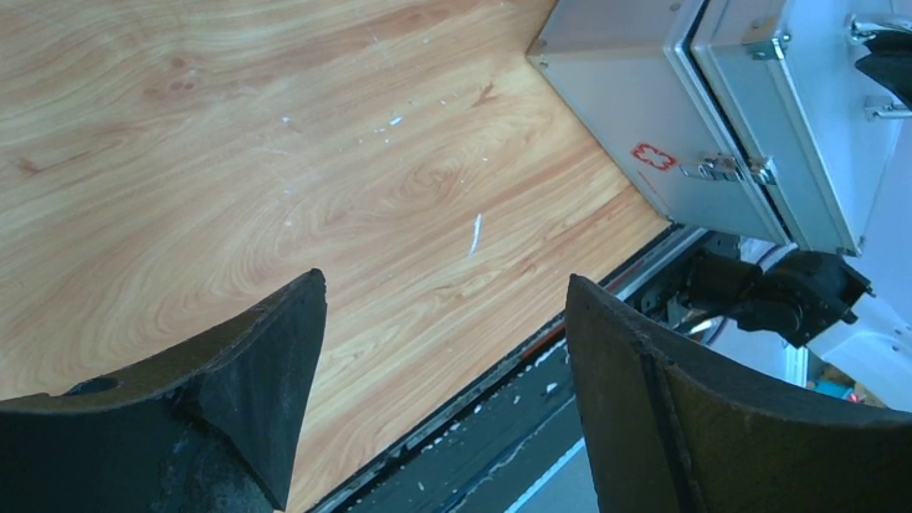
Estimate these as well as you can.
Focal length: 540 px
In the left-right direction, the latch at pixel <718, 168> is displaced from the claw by 20 cm right.
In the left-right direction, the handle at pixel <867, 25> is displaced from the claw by 26 cm right.
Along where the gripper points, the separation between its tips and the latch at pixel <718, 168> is 20 cm.
